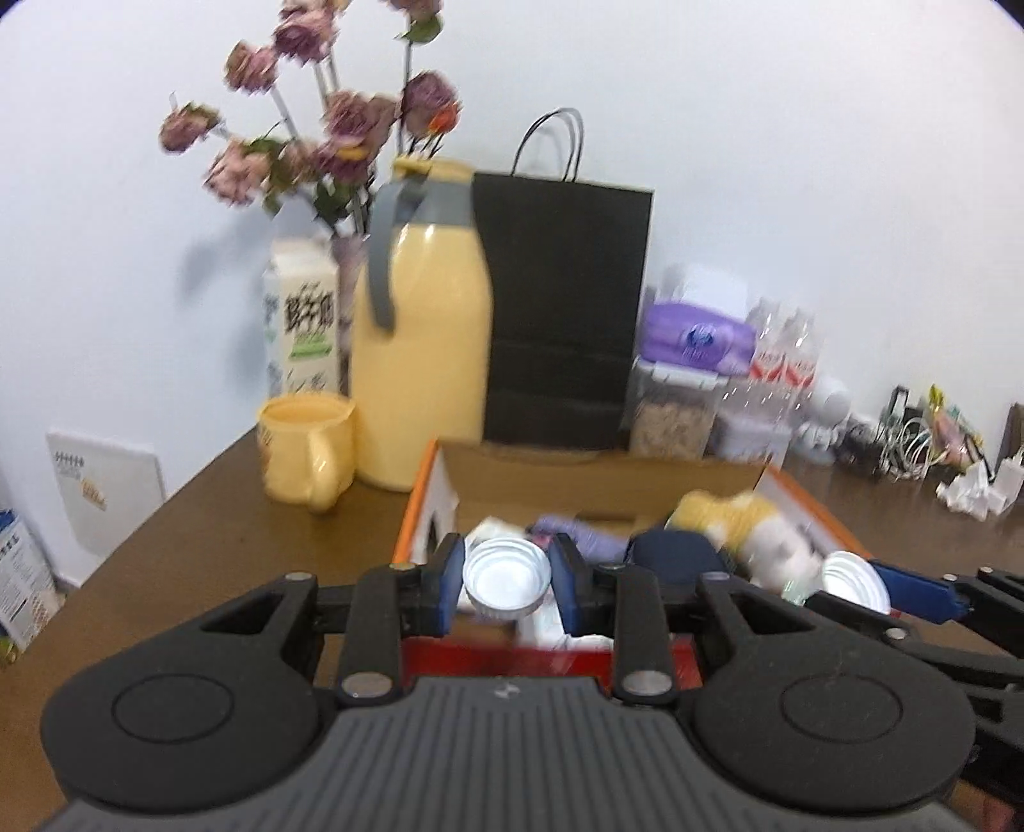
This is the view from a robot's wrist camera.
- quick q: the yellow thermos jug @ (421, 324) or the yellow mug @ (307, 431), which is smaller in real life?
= yellow mug
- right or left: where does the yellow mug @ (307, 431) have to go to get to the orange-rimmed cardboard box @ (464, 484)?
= right
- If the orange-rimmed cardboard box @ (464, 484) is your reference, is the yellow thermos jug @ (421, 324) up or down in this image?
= up
